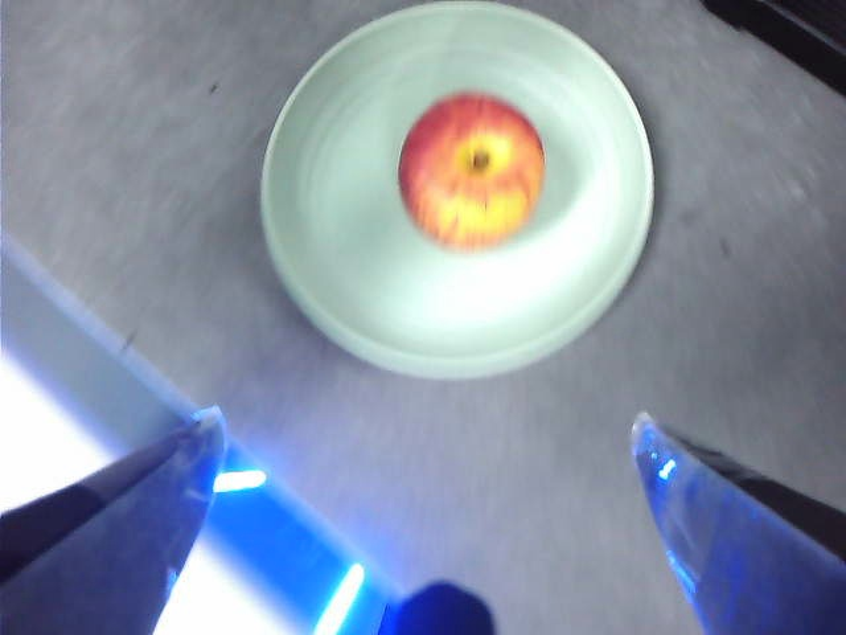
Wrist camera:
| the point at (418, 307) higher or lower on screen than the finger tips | Higher |
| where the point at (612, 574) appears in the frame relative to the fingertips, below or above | Below |
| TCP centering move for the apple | Right 2cm; up 4cm |
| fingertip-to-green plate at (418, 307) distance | 19cm |
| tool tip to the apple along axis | 15cm |
